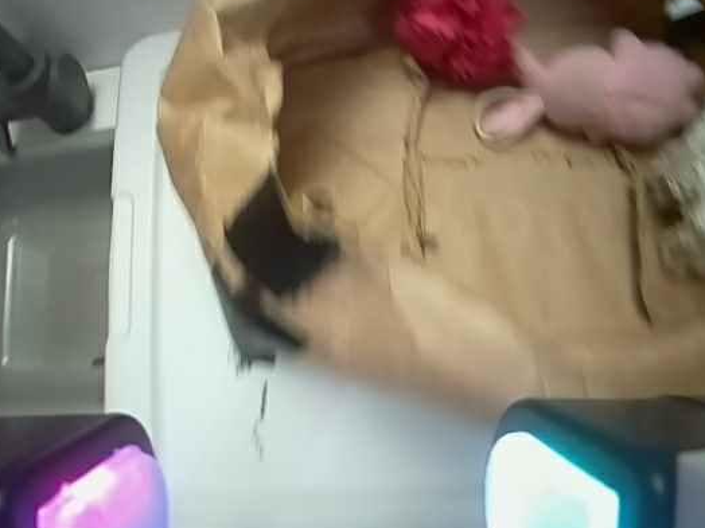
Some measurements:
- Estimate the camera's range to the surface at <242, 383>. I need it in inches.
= 8.8
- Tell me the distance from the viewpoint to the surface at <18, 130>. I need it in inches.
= 10.5
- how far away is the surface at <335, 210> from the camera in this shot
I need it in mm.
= 233
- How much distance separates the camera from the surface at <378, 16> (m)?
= 0.247
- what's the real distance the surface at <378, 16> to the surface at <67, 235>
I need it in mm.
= 263
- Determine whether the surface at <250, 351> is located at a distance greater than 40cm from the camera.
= no
